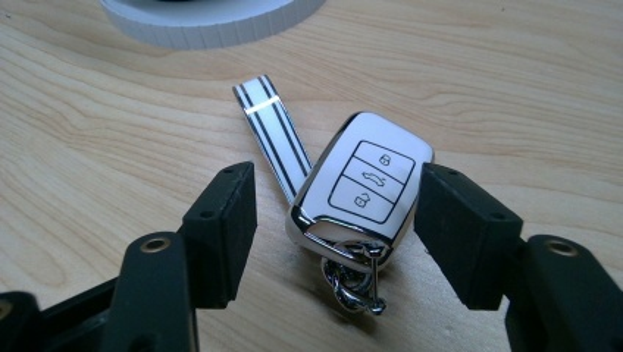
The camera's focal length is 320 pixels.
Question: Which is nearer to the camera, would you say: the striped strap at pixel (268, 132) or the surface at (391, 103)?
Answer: the striped strap at pixel (268, 132)

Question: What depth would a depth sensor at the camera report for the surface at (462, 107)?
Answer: roughly 16.1 cm

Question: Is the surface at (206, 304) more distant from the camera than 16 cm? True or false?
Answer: false

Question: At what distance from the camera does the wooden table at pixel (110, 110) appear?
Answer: roughly 16.8 cm

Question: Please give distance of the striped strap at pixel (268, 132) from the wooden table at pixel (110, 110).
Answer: roughly 9.7 cm

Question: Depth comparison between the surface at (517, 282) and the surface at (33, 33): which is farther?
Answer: the surface at (33, 33)

